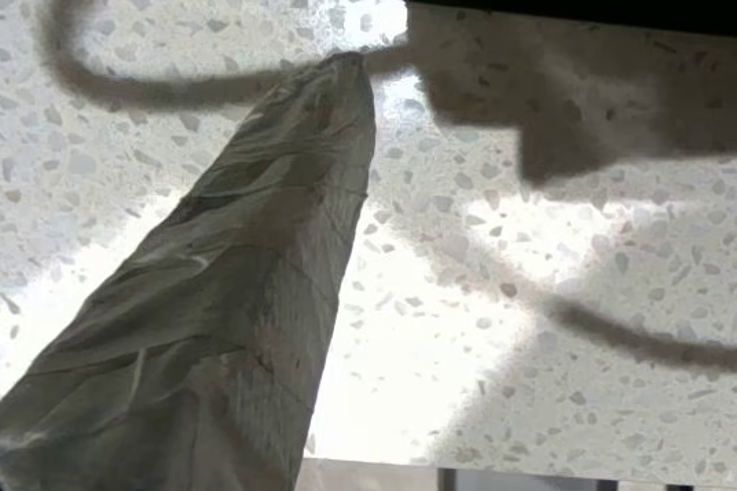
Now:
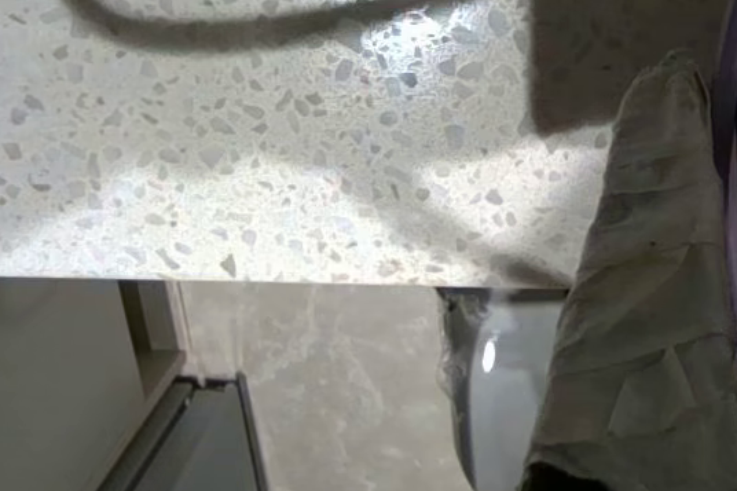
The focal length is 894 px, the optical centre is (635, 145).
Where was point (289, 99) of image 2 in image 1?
[389, 301]
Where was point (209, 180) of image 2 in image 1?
hidden
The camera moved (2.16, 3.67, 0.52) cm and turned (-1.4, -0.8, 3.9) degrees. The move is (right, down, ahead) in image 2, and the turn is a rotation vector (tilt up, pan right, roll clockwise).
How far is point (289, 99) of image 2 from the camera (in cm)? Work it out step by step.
Match in image 1: (389, 301)
Lens distortion: small
Corrected for the turn = (389, 301) rotated by (1.4, 0.8, -3.9) degrees = (414, 294)
Shift in y = 294 − 99 = 195 px
Pixels from centre = 294 − 145 = 149 px
Depth = (focal length × move down − pixels from centre × move ahead) ÷ shift = (894 × 3.67 − 149 × 0.52) ÷ 195 = (3280.98 − 77.48) ÷ 195 = 3203.5 ÷ 195 = 16.4 cm
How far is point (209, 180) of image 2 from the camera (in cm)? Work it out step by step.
Match in image 1: hidden, so can't triangulate
Depth by eye ≈ 16.9 cm
